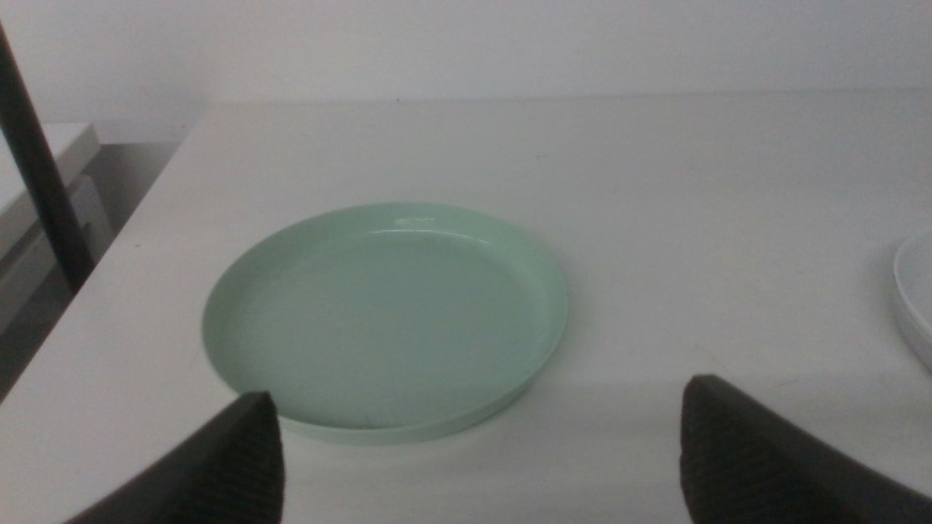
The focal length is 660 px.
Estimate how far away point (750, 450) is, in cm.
9.3
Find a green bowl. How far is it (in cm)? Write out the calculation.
Position in the image: (386, 320)
Edges: (201, 323), (565, 323)
Size in the image = 565 - 201 = 364 px
True size ~ 17.6 cm
Depth = focal length * true size / size in the image = 660 * 17.6 / 364 = 31.9 cm
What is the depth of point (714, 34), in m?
0.57
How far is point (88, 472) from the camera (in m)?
0.27
